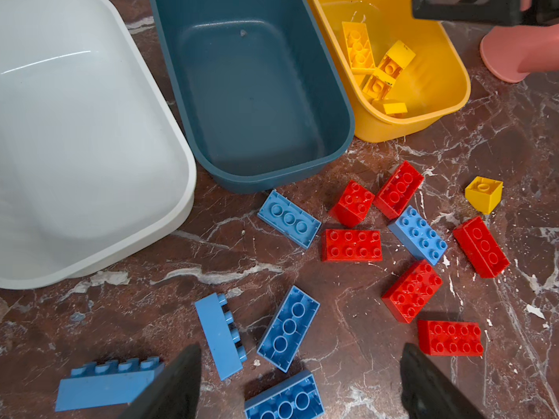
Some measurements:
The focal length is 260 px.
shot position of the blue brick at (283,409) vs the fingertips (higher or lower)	lower
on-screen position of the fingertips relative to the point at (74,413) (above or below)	above
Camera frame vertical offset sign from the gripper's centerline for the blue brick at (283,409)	down
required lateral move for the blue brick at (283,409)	left
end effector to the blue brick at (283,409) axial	7.3 centimetres
